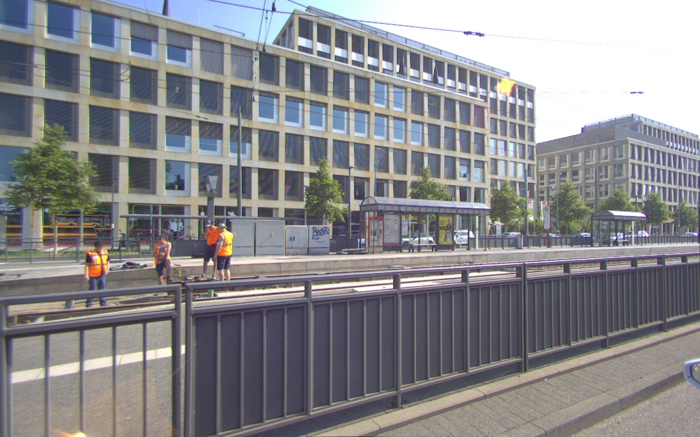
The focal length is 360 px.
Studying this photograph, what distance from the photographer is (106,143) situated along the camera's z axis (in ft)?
95.4

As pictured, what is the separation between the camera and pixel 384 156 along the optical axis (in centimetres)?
4295

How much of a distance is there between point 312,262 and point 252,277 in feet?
9.05

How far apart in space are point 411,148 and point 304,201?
19517 millimetres

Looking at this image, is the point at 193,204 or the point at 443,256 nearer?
the point at 443,256

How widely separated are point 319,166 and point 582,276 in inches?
975

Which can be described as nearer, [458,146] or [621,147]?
[458,146]

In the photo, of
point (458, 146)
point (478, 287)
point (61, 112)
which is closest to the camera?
point (478, 287)

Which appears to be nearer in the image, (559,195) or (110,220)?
(110,220)

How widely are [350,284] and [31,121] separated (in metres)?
30.6

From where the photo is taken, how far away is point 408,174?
44.2 meters

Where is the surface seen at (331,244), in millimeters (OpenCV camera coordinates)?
(-1113, 1192, 19347)

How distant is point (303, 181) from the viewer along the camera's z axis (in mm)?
37513

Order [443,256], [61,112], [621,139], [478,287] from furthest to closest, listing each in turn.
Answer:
[621,139], [61,112], [443,256], [478,287]

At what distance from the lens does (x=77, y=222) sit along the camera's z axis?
93.0 ft

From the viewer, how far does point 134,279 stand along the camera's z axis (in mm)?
10938

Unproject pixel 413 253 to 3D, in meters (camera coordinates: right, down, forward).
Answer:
(2.76, 1.43, 16.32)

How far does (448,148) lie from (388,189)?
11.4 meters

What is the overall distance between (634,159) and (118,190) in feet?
291

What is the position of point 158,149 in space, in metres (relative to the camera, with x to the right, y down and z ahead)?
(-16.69, -5.92, 30.89)

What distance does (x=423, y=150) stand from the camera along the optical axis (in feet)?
150

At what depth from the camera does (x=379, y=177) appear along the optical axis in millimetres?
42470

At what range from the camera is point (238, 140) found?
29446mm
